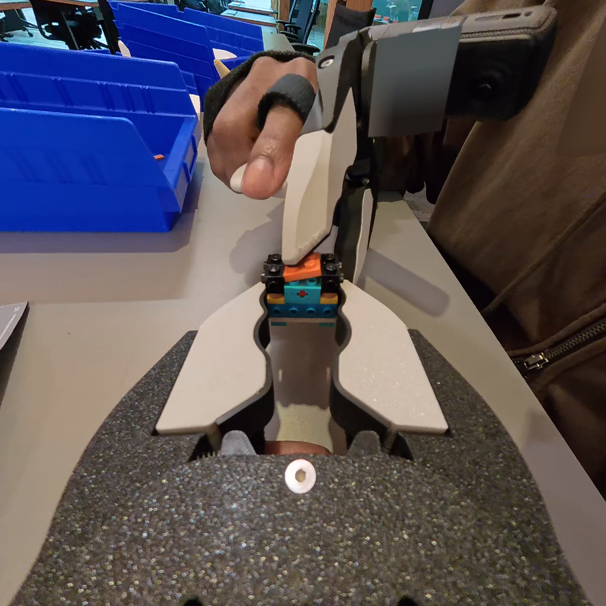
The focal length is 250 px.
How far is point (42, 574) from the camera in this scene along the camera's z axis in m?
0.041

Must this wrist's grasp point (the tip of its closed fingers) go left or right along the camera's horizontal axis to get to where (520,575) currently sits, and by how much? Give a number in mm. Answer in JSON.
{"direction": "right", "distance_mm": 33}

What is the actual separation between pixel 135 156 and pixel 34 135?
61 millimetres

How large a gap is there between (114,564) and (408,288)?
0.839ft

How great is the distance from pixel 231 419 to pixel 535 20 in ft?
0.686

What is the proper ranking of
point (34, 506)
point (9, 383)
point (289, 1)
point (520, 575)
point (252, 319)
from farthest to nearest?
point (289, 1)
point (9, 383)
point (34, 506)
point (252, 319)
point (520, 575)

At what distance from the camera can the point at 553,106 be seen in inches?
7.38

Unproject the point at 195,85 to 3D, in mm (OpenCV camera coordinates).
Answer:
(-257, -521, 608)

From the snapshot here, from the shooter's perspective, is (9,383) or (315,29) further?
(315,29)

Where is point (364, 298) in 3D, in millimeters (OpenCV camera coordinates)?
(27, -2, 111)

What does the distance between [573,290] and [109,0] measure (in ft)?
3.325

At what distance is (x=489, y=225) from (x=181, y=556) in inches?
12.01

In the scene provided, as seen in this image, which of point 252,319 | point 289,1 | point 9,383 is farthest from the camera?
point 289,1

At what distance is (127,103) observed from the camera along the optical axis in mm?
324

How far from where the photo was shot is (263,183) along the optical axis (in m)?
0.115

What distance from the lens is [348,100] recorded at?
12.2 centimetres

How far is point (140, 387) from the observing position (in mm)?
72

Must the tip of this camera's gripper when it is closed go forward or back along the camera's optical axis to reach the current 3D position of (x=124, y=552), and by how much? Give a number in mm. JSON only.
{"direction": "back", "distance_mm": 104}

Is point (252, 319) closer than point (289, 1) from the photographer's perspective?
Yes

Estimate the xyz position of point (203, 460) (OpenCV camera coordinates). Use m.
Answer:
(-0.020, 0.032, 0.052)

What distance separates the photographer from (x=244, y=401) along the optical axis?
68mm

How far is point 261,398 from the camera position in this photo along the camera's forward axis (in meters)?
0.070

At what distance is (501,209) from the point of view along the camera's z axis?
0.758 ft

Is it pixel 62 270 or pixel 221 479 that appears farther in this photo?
pixel 62 270

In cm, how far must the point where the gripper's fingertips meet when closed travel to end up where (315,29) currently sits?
623.8

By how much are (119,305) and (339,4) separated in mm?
1218

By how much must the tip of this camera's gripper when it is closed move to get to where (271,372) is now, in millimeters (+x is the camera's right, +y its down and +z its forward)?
(-9, 30, -67)
